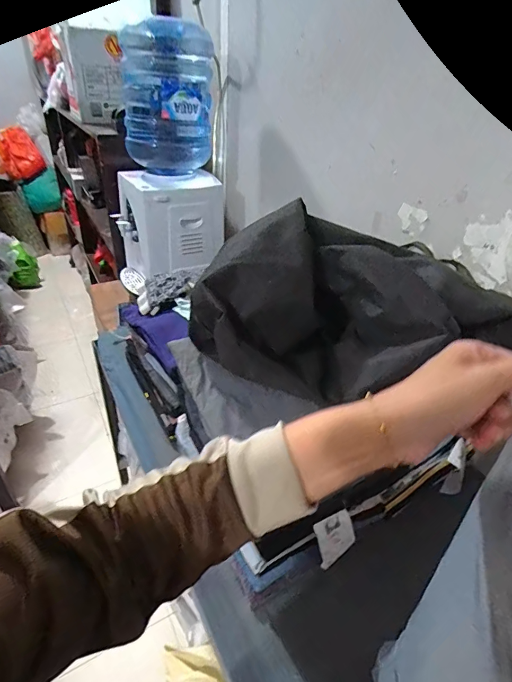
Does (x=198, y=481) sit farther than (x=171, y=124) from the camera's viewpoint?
No

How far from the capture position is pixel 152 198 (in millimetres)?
1222

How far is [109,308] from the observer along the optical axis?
4.787 feet

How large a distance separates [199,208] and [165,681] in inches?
52.41

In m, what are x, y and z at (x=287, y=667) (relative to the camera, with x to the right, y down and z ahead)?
(0.043, 0.442, 0.531)

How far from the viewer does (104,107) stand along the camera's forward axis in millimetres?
1405

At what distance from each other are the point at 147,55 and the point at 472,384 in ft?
3.713

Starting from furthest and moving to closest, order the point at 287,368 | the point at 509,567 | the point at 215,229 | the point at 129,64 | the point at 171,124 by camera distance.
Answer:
1. the point at 215,229
2. the point at 171,124
3. the point at 129,64
4. the point at 287,368
5. the point at 509,567

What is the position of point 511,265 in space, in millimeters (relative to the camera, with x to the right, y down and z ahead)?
(438, -131, 676)

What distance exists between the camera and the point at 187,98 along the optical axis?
3.557 ft

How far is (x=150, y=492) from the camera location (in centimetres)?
27.4

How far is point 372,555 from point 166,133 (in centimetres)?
126.4

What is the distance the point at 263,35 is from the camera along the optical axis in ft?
3.623

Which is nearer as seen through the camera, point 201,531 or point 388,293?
point 201,531

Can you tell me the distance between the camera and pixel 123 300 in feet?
4.751

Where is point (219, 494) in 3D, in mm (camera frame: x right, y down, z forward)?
(-25, 104, 267)

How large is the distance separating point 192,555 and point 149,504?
0.150 ft

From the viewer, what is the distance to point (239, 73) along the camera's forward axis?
1209mm

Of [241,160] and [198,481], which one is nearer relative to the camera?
[198,481]

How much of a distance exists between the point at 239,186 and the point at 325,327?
40.27 inches

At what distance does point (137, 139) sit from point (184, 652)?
1.503m

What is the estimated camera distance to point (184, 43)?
1.118m

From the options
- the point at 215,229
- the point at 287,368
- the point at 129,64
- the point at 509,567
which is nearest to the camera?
the point at 509,567
